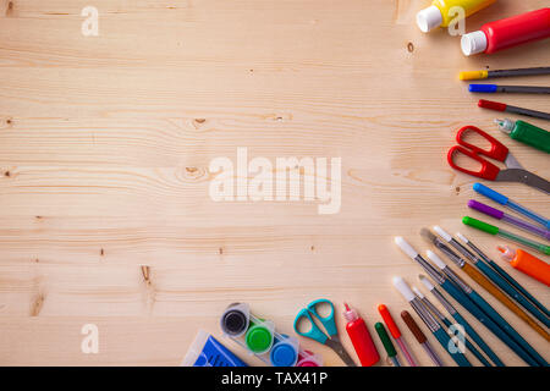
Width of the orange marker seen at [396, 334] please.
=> 0.009 metres wide.
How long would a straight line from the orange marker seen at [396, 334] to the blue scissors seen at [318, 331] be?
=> ~0.076 metres
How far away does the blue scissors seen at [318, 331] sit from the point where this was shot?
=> Around 0.569 metres.
